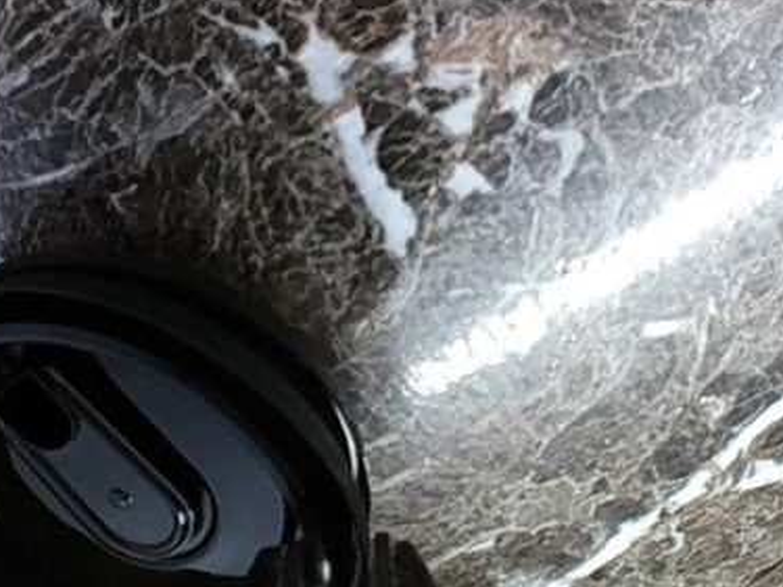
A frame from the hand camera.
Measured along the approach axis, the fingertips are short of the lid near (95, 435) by 0.9 in.
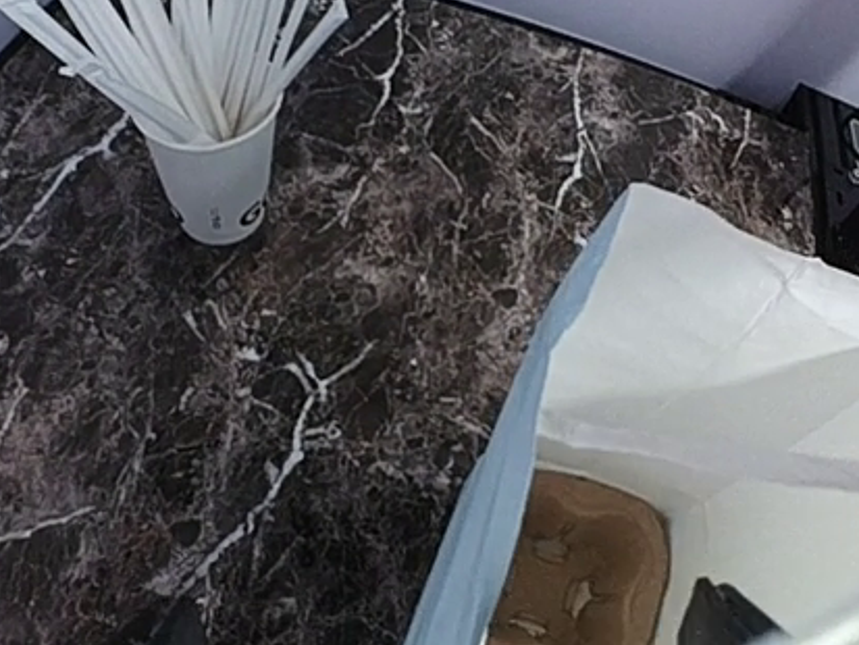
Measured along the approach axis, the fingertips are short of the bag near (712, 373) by 5.0 in.
